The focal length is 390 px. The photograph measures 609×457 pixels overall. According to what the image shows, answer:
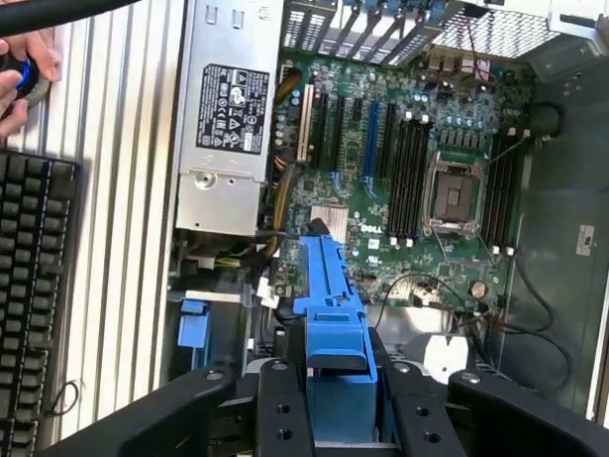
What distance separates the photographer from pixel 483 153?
49.2 cm

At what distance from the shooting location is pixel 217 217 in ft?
1.009

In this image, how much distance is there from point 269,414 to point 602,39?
0.448 m

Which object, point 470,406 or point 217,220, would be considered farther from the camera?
point 217,220

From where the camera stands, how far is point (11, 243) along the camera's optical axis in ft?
1.345

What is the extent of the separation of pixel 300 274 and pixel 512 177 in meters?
0.298

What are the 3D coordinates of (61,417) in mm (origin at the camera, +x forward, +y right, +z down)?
(464, -295, 230)

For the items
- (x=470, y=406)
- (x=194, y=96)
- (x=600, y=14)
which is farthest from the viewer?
(x=600, y=14)

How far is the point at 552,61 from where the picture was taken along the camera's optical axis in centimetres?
41.4

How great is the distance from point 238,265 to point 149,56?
27.2 cm

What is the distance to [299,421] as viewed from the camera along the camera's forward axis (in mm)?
81

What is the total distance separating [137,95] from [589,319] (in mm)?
539

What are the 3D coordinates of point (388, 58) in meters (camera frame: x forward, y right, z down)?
(0.440, 0.095, -0.191)

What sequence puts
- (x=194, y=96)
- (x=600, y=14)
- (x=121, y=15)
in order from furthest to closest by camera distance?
(x=121, y=15) > (x=600, y=14) > (x=194, y=96)

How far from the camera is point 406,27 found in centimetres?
36.6

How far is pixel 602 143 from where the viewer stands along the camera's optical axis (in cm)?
38.6

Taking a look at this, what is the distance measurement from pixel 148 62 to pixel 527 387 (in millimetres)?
590

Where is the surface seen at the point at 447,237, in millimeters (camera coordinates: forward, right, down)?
(496, 181, 11)

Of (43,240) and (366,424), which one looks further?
(43,240)

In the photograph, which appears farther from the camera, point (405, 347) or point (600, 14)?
point (405, 347)

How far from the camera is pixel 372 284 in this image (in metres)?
0.485

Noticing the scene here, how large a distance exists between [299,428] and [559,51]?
1.530 ft

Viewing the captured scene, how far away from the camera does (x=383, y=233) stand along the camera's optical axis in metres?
0.483
